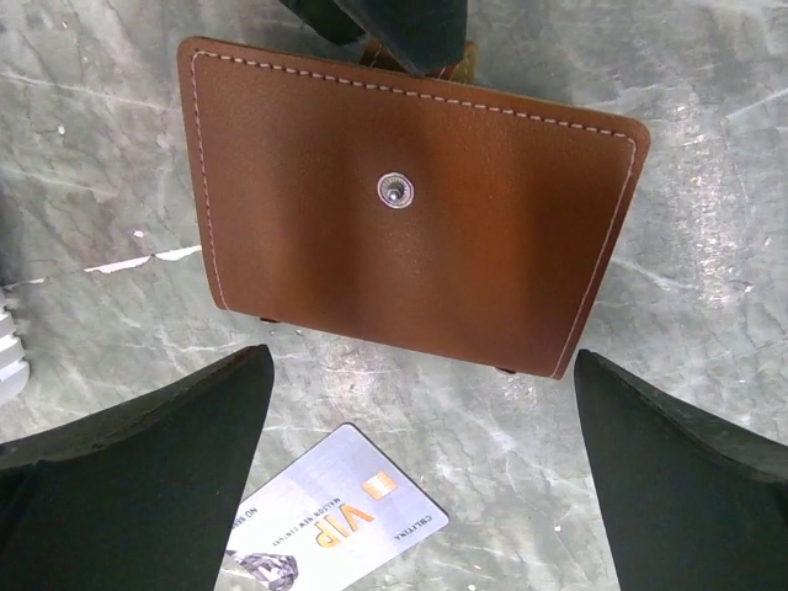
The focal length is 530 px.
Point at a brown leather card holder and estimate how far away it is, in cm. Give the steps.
Position in the image: (413, 200)
Edge pixels: (191, 166), (611, 252)
Size in the image = √((611 − 191)² + (252 − 166)²) = 429 px
Actual size ≈ 10.3 cm
Distance = focal length × actual size ÷ size in the image = 530 × 10.3 ÷ 429 = 12.7 cm
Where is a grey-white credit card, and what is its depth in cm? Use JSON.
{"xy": [341, 511], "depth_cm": 19.8}
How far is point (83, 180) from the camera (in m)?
0.16
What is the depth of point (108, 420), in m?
0.09
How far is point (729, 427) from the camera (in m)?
0.09
